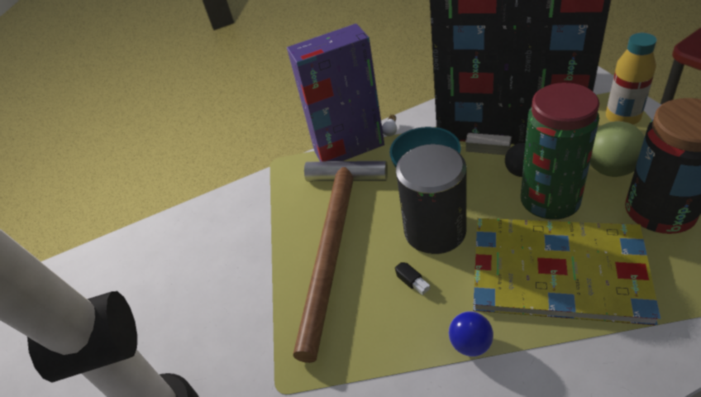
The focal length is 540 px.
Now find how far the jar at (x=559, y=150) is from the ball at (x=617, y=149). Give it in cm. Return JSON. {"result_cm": 11.6}
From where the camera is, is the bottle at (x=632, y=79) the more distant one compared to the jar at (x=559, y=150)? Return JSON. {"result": true}
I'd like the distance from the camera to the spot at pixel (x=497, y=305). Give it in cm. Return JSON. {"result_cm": 55.6}
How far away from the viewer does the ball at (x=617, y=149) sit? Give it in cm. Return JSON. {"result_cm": 62.4}
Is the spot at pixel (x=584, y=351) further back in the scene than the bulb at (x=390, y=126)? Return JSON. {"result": false}
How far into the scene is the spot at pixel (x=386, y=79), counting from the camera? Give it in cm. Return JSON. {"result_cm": 232.2}
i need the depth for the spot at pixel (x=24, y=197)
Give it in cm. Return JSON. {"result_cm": 214.5}
